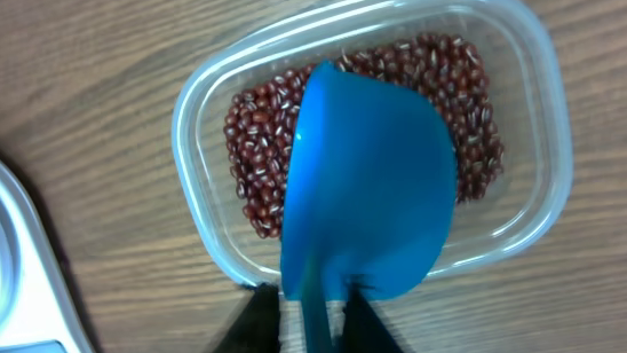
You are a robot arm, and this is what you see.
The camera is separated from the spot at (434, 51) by 173 millimetres.
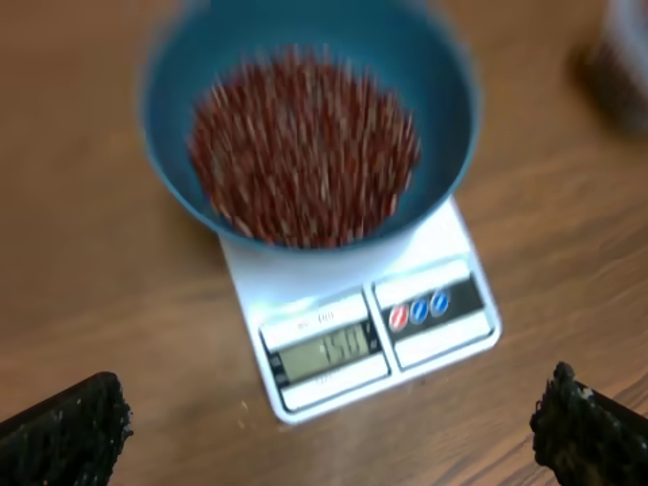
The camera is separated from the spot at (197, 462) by 261 millimetres.
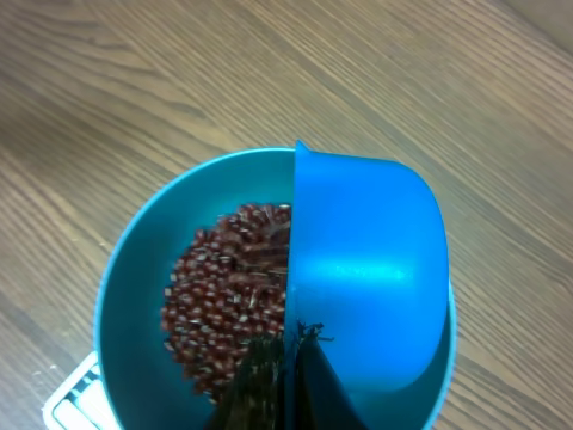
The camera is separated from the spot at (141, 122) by 297 millimetres.
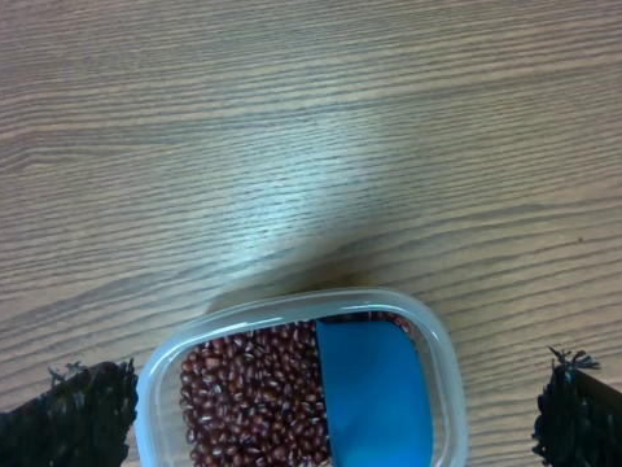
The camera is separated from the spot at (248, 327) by 206 millimetres.
